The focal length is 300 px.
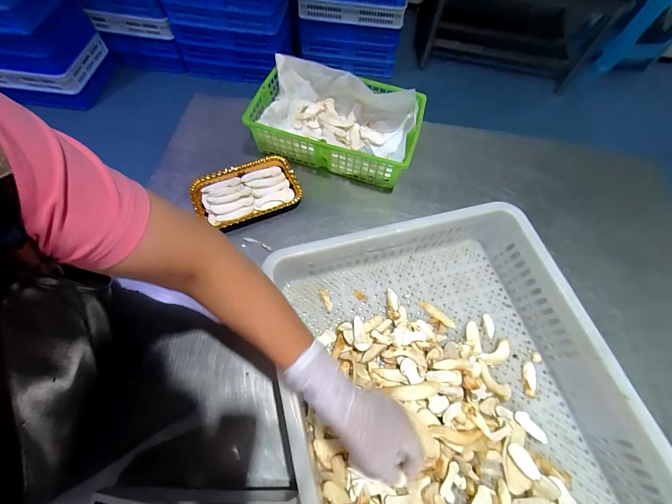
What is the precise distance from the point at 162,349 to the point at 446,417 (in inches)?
16.31

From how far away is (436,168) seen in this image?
2.067 feet

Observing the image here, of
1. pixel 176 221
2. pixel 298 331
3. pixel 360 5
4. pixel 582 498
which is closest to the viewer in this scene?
pixel 176 221

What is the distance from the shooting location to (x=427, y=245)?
0.512 meters

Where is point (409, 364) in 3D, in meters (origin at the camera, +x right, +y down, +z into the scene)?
(0.107, 0.164, 0.434)

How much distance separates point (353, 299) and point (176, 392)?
0.968 feet

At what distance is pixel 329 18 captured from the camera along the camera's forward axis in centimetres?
153.8

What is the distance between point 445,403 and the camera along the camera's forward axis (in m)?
0.411

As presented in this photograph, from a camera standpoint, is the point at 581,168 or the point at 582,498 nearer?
the point at 582,498

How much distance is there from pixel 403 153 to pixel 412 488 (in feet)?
1.793

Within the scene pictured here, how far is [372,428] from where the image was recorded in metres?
0.298

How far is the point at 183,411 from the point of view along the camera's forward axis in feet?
1.403

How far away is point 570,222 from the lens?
1.957 ft

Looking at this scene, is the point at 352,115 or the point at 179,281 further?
the point at 352,115

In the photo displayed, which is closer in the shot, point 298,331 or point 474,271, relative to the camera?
point 298,331

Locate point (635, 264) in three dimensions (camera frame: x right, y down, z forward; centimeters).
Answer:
(55.4, 2.2, 55.3)

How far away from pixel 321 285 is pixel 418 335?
0.172 metres

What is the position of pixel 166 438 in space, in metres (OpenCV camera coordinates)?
(-0.232, 0.256, 0.411)

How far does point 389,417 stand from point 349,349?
0.145 m

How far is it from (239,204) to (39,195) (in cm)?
36.3

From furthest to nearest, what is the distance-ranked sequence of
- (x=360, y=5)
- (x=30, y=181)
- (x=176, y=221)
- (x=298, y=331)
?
(x=360, y=5), (x=298, y=331), (x=176, y=221), (x=30, y=181)

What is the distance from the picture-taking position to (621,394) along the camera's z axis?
365 mm

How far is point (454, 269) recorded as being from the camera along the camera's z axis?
52.8 cm
